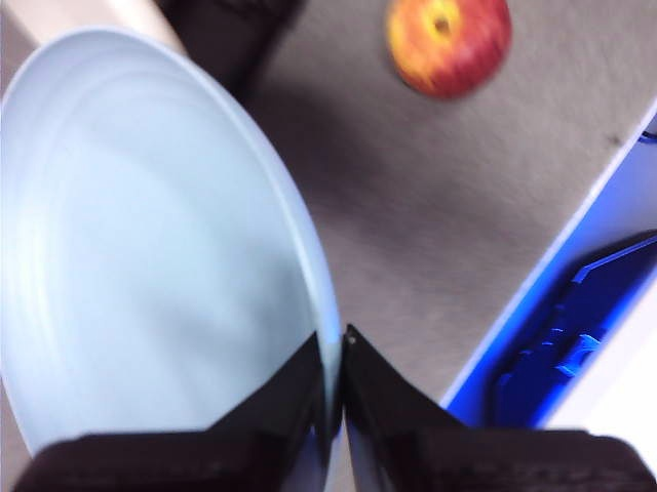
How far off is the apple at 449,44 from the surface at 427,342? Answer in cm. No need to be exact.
19 centimeters
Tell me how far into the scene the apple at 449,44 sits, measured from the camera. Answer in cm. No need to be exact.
28 centimeters
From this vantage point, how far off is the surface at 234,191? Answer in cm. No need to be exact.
15 centimeters
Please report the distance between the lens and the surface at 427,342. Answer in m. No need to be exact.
0.30 meters
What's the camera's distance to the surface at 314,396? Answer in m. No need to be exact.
0.09 meters
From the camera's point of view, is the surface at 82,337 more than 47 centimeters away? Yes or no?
No
